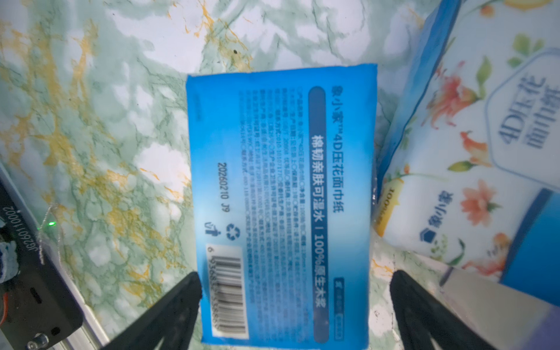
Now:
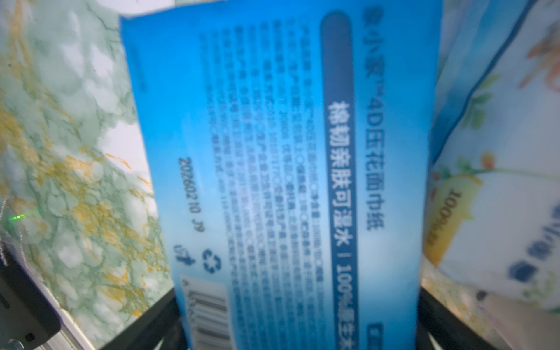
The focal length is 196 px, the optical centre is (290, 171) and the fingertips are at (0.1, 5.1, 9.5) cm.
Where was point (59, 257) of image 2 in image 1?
[89, 256]
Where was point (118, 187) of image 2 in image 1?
[148, 195]
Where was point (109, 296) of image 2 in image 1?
[130, 291]
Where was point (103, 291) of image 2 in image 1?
[125, 287]
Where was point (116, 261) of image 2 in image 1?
[140, 259]
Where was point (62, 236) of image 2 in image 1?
[95, 238]
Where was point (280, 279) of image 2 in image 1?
[278, 243]
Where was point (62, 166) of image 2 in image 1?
[102, 178]
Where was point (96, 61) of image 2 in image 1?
[139, 98]
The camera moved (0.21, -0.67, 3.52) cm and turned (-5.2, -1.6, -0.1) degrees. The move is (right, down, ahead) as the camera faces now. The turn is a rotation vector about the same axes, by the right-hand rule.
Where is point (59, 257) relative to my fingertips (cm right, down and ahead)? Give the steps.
In image 1: (89, 256)
Lens distortion: small
With the camera's turn undone = (89, 256) rotated by (5.2, 1.6, 0.1) degrees = (106, 233)
Parallax in x = 106 − 59 = 47 px
Pixels from centre = 106 − 290 = -184 px
Depth = (focal length × move right − pixels from centre × move ahead) ÷ parallax = (196 × 0.21 − (-184) × 3.52) ÷ 47 = (41.16 − (-647.68)) ÷ 47 = 688.84 ÷ 47 = 14.7 cm
Right of the camera ≈ -17.5 cm
Down from the camera ≈ 6.0 cm
Offset = (right, down, depth) − fingertips = (-17.5, 6.0, 14.7) − (0.1, 5.1, 9.5) = (-17.6, 0.9, 5.2) cm
Between the fingers? no
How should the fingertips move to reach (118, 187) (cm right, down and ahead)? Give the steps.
In image 1: (148, 195)
Lens distortion: small
With the camera's turn undone = (148, 195) rotated by (5.2, 1.6, 0.1) degrees = (157, 177)
Parallax in x = 157 − 118 = 39 px
Pixels from centre = 157 − 290 = -133 px
Depth = (focal length × move right − pixels from centre × move ahead) ÷ parallax = (196 × 0.21 − (-133) × 3.52) ÷ 39 = (41.16 − (-468.16)) ÷ 39 = 509.32 ÷ 39 = 13.1 cm
Right of the camera = (x − centre x) × depth ÷ focal length = (118 − 290) × 13.1 ÷ 196 = -11.5 cm
Down from the camera = (y − centre y) × depth ÷ focal length = (187 − 171) × 13.1 ÷ 196 = 1.1 cm
Offset = (right, down, depth) − fingertips = (-11.5, 1.1, 13.1) − (0.1, 5.1, 9.5) = (-11.6, -4.0, 3.6) cm
Between the fingers? no
